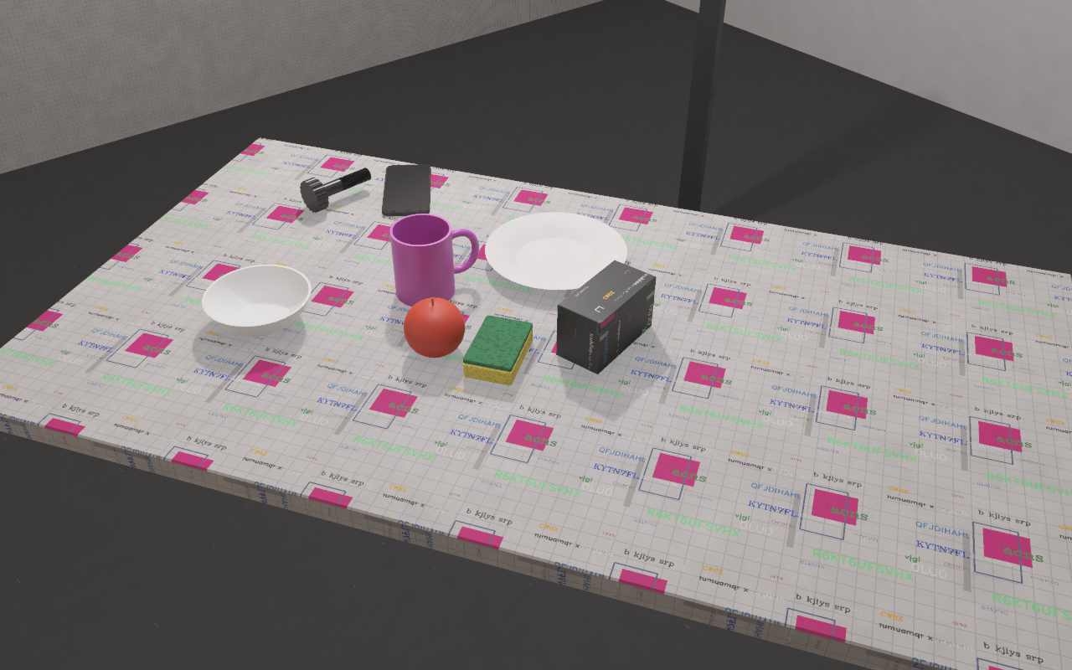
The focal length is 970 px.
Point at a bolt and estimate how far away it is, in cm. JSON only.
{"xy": [322, 193], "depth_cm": 138.1}
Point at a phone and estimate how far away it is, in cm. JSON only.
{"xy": [407, 190], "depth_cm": 144.2}
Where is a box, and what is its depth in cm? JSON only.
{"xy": [605, 316], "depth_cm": 108.8}
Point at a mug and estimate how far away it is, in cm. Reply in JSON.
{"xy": [429, 260], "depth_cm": 118.2}
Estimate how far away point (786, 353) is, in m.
1.157
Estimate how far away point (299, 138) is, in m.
3.580
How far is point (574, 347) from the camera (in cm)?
112.4
